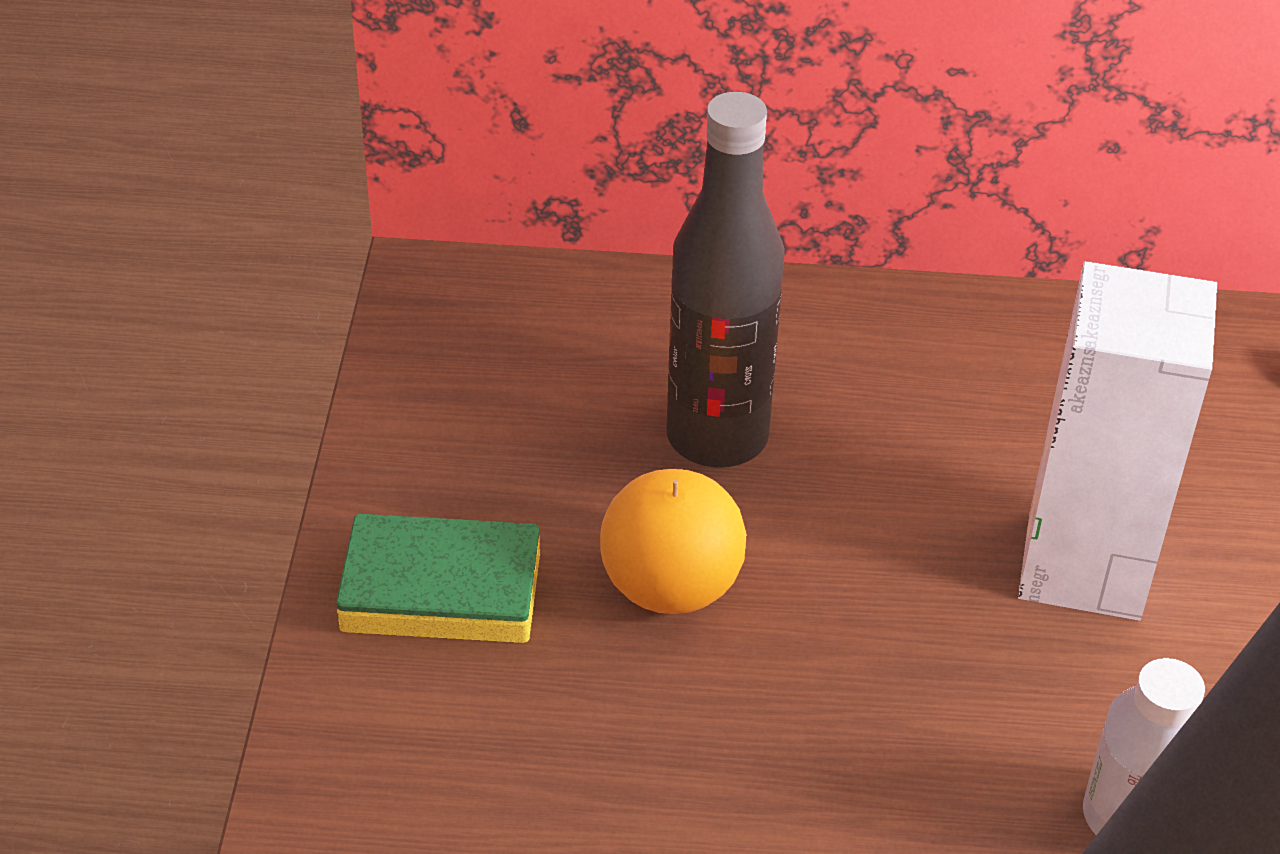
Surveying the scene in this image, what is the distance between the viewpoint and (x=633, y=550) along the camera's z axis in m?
1.118

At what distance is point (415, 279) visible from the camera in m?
1.348

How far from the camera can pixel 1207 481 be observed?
1.237 metres

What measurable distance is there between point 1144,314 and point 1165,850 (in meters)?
0.535

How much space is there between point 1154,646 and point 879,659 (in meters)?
0.148

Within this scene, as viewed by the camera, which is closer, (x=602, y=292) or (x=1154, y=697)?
(x=1154, y=697)

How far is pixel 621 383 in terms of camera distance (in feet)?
4.219

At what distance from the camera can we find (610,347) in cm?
130.8

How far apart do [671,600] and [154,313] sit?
4.609ft

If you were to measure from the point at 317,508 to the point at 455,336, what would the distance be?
158mm

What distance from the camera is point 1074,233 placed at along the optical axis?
4.567 feet

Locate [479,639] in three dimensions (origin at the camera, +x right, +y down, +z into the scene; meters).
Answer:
(-0.085, 0.112, 1.143)

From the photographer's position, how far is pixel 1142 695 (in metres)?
1.001

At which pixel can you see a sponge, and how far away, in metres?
[439, 578], 1.144 metres

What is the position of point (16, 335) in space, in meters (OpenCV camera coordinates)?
(-0.683, -0.100, 2.369)

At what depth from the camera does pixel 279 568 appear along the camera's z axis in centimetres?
213.8

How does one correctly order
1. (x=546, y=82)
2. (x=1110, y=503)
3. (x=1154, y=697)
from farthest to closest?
(x=546, y=82) → (x=1110, y=503) → (x=1154, y=697)

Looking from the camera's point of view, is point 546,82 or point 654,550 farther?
point 546,82

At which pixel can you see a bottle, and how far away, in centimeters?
(725, 297), 114.6 centimeters
